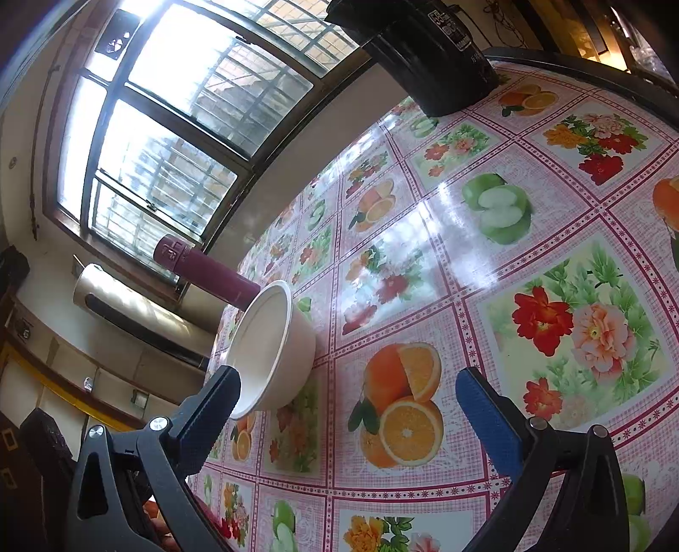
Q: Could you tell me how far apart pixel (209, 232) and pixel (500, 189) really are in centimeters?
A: 175.8 cm.
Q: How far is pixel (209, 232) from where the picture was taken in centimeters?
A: 155.1 cm.
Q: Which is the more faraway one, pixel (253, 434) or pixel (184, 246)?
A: Pixel (184, 246).
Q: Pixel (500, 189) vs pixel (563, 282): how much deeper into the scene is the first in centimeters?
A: 6.5 cm.
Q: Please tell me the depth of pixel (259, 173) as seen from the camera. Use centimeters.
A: 119.0 cm.
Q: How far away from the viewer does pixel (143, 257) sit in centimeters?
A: 172.3 cm.
